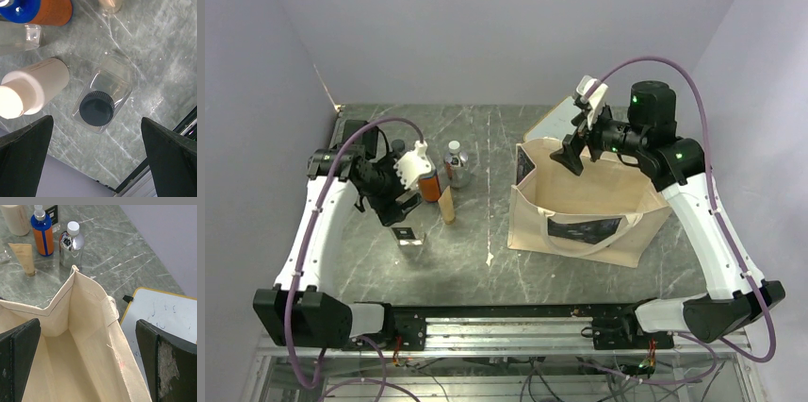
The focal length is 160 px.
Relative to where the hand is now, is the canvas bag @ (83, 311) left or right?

Left.

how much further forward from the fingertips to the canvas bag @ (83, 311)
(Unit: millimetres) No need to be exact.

About 108 mm.

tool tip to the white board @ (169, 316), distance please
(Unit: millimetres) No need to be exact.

About 381 mm.

